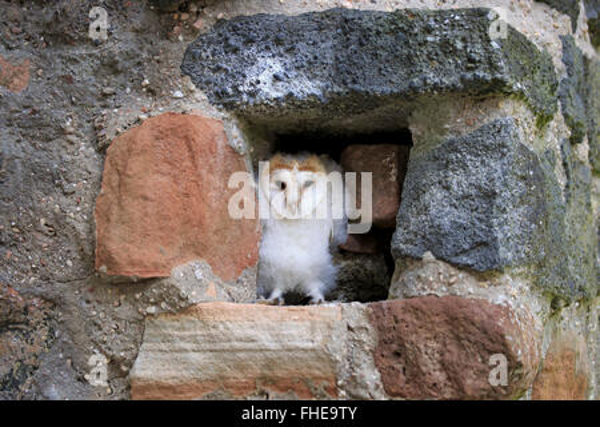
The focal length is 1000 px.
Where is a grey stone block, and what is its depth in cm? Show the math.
Pixel: (363, 64)
Opposite edges: (182, 70), (550, 62)
Apparent size = √((550 − 182)² + (70 − 62)²) = 368 px
Real size ≈ 65.0 cm
Distance from the camera = focal length × real size ÷ apparent size = 1000 × 65.0 ÷ 368 = 176.6 cm
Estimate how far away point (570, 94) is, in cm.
192.9
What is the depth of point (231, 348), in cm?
169.4
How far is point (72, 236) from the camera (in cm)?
175.2
